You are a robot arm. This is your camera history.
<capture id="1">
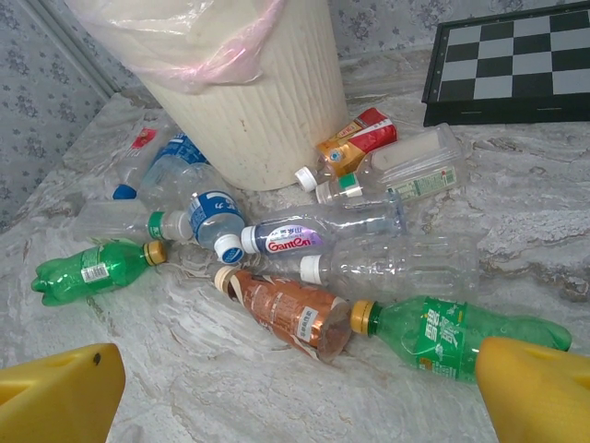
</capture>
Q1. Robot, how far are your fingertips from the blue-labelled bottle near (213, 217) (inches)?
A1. ~13.7 inches

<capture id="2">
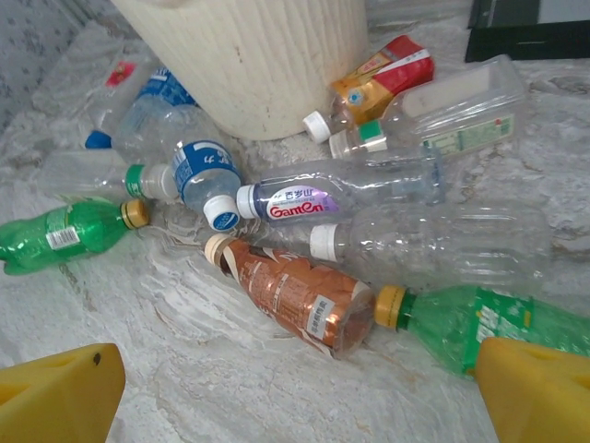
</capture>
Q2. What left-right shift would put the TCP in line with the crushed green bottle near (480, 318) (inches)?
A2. Right by 4.3 inches

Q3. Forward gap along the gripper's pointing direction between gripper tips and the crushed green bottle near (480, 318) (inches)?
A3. ~3.9 inches

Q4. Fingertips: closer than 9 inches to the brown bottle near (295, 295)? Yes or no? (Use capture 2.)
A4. Yes

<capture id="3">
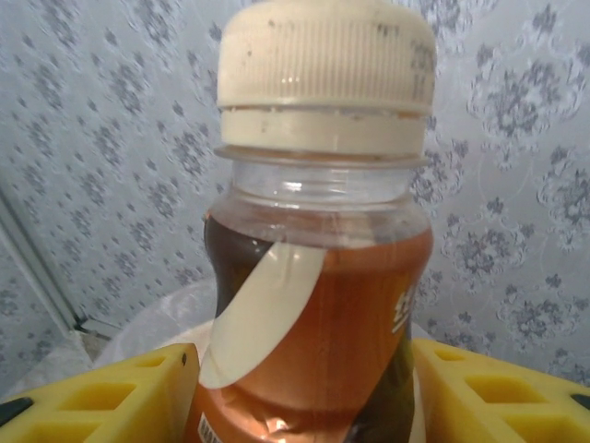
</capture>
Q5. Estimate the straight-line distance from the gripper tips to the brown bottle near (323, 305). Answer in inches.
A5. ~1.6 inches

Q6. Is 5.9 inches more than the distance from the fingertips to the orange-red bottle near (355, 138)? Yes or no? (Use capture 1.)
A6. No

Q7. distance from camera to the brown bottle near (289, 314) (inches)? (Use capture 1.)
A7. ~12.5 inches

